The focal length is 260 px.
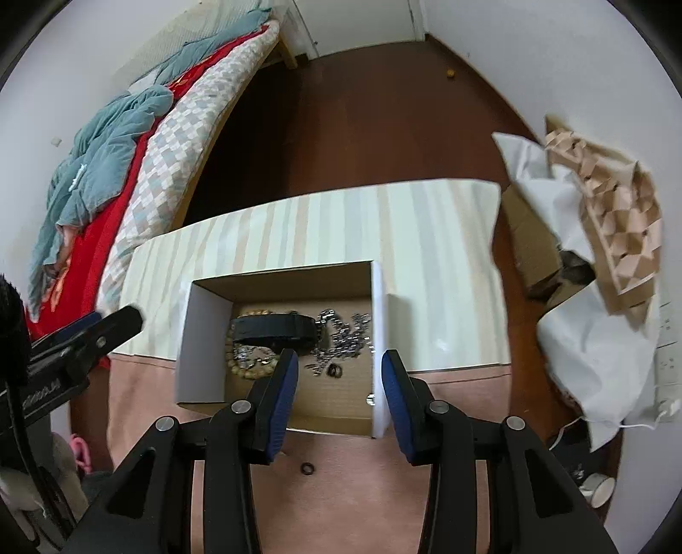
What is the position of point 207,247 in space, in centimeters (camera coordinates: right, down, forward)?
(-17.9, -5.7, 32.4)

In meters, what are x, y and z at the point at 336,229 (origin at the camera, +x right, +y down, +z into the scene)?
(-0.003, -0.065, 0.279)

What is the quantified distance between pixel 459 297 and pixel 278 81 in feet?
6.411

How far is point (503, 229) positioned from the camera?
2.167ft

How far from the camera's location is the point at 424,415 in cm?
7.0

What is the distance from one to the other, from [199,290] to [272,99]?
63.47 inches

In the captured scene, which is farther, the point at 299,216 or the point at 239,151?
the point at 239,151

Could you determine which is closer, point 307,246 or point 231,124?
point 307,246

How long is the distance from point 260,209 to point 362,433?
11.31 inches

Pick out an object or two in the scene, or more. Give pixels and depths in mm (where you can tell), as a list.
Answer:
- dark ring (335, 370)
- open cardboard box (202, 341): 228 mm
- black watch (275, 326): 197 mm
- wooden bead bracelet (247, 368)
- patterned bag (609, 222)
- striped cloth (383, 222): 268 mm

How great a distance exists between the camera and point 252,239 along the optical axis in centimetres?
30.8

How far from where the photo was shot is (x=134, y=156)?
0.470 m

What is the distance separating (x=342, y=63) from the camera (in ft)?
4.191

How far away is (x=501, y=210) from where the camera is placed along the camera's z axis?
2.232 ft

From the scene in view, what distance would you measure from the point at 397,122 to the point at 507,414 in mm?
1107

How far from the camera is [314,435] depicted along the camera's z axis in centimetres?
21.3

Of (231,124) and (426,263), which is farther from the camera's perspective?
(231,124)

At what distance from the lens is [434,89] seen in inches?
37.98
